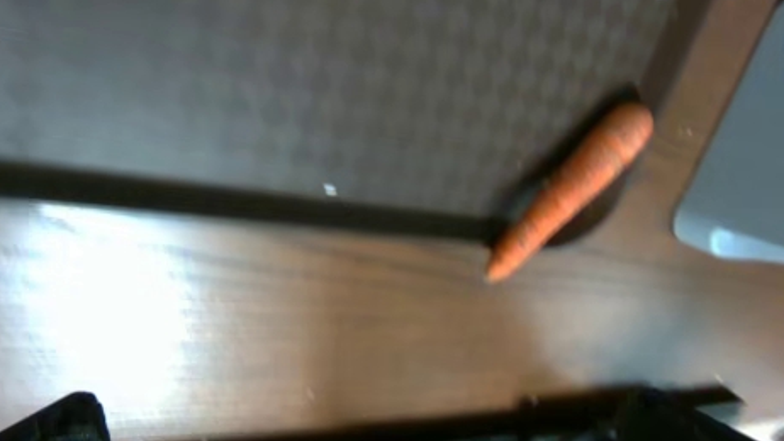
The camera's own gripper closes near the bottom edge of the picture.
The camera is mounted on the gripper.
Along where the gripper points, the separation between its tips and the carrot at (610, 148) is 225 millimetres.
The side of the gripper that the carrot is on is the right.
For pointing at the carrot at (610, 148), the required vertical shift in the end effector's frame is down.
